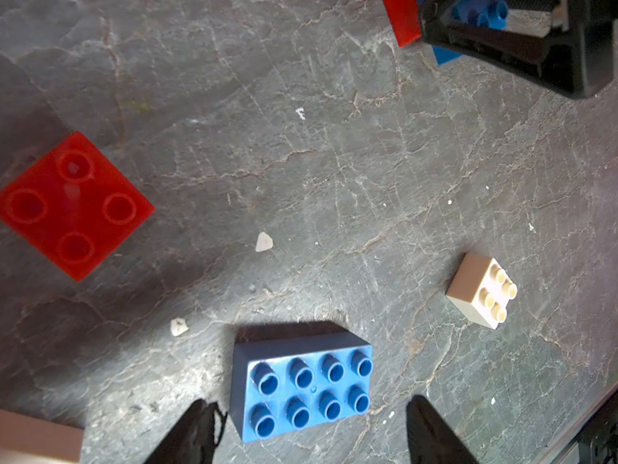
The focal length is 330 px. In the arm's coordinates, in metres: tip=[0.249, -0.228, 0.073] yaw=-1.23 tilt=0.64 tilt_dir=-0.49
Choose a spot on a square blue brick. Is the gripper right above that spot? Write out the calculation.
Square blue brick: pixel (301, 381)
Going straight down, the gripper lands at: (253, 352)
Gap right in the picture ≈ 0.019 m
Gap up in the picture ≈ -0.014 m
Picture right, in the arm's axes = (cos(yaw), sin(yaw)) = (cos(-1.23), sin(-1.23)) = (0.334, -0.942)
Picture up, in the arm's axes = (-sin(yaw), cos(yaw)) = (0.942, 0.334)
Move = gap right × picture right + gap up × picture up = 0.019 × (0.334, -0.942) + (-0.014) × (0.942, 0.334) = (-0.007, -0.023) m
Target = tip + move = (0.249, -0.228) + (-0.007, -0.023) = (0.242, -0.251) m
Distance to move = √((-0.007)² + (-0.023)²) = 0.024 m
Lined up (within 0.02 m)? 0.024 ≥ 0.02, so no
